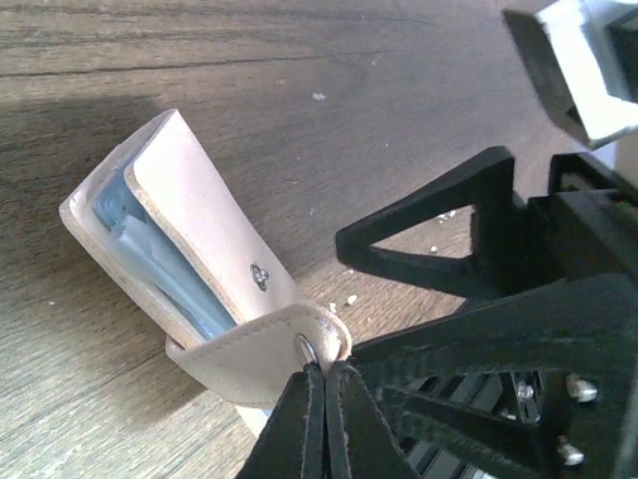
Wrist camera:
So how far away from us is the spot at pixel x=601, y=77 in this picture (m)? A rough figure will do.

0.12 meters.

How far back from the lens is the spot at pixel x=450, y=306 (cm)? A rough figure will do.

34 centimeters.

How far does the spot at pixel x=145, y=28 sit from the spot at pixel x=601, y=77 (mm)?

151 millimeters.

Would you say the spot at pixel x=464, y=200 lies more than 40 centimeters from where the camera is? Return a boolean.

False

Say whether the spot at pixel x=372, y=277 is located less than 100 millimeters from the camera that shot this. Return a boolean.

False

